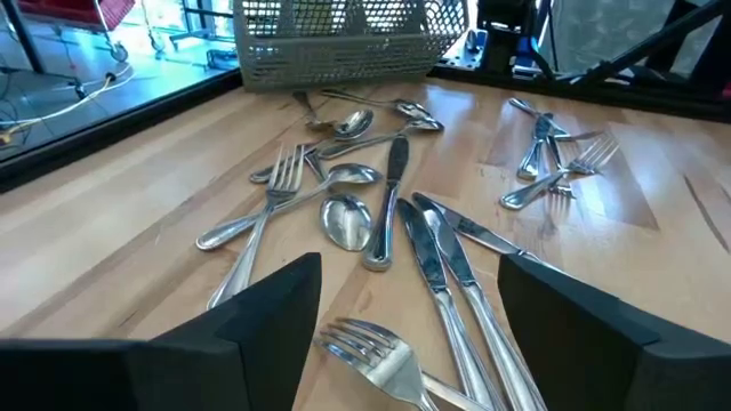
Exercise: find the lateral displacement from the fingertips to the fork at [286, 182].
3.6 inches left.
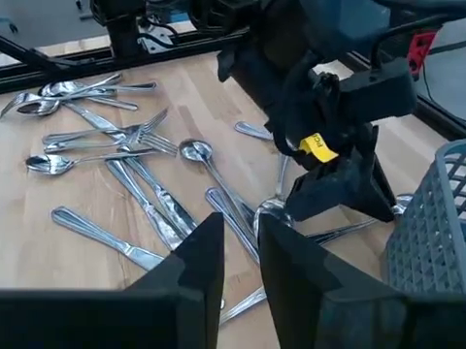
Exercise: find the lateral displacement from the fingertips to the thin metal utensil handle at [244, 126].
1.3 inches right.
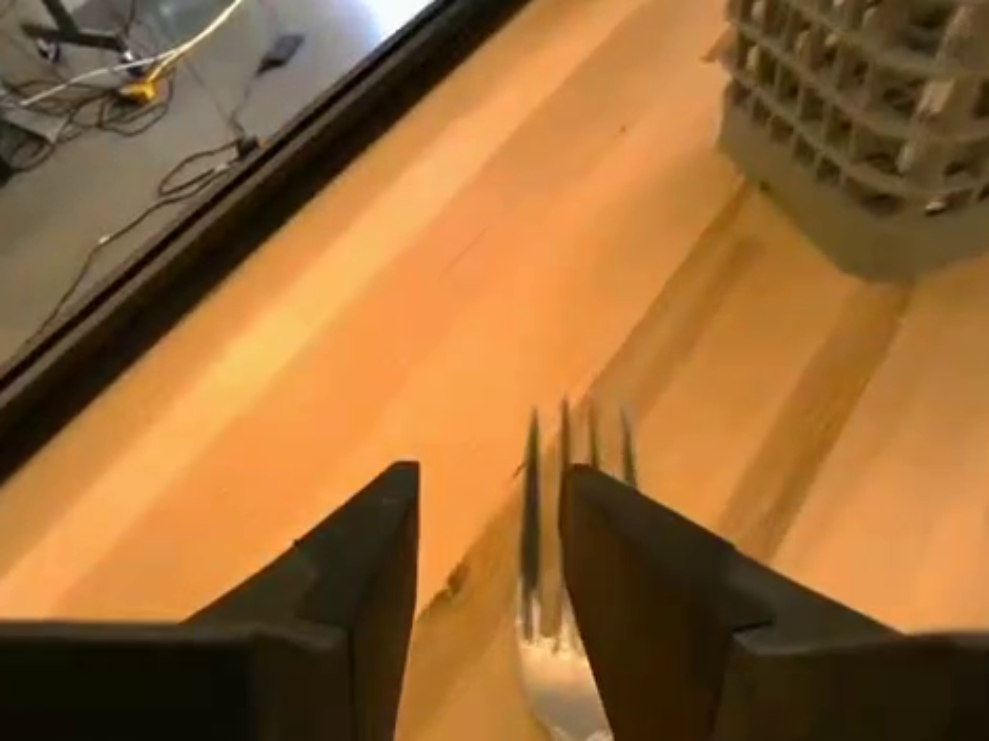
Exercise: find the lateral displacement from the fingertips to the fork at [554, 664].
0.8 inches right.
